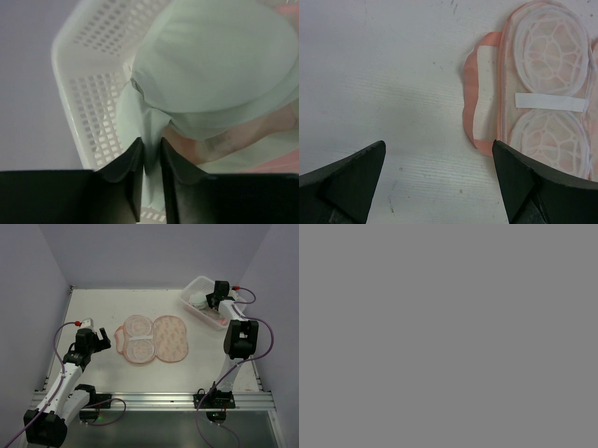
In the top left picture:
> Determine the left-right offset of the basket at x=89, y=93 from the fingertips.
Left by 94 mm
> how far till the fingertips are even with the mint-green bra at x=210, y=60
72 mm
> Is the mint-green bra at x=210, y=60 located at the right of the gripper, in this picture?
Yes
